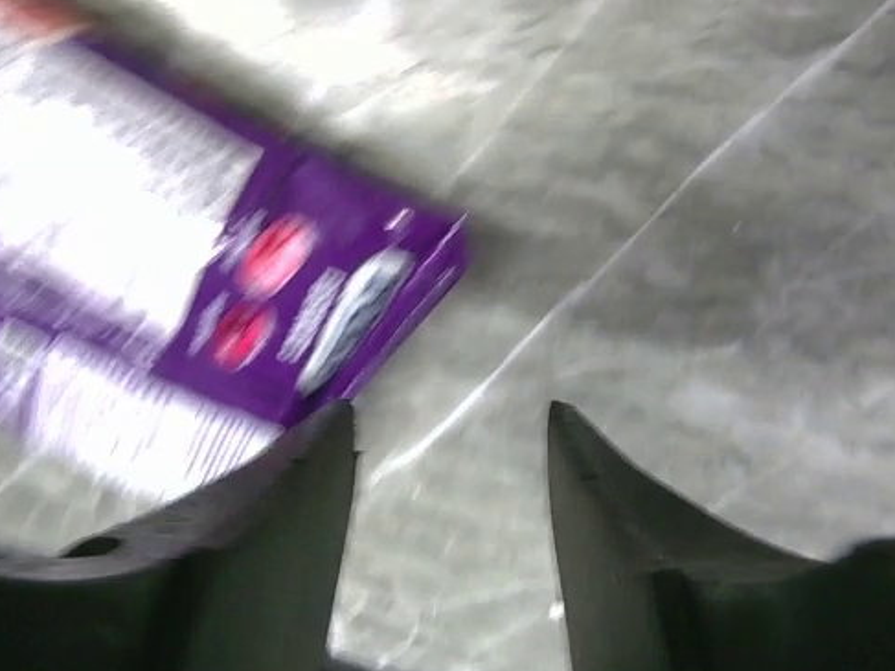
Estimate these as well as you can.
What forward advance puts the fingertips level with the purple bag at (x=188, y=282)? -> 1.1 in along the approach axis.
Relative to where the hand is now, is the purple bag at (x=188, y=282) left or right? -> Left, that's it.
